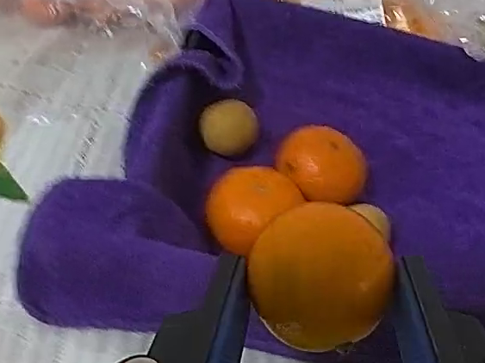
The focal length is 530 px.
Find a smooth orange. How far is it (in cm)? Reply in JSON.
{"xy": [320, 270], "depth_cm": 10.3}
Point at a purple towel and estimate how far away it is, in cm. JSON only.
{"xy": [483, 157], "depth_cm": 31.4}
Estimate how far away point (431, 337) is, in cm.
8.3
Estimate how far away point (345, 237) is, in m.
0.11
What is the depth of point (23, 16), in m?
0.29
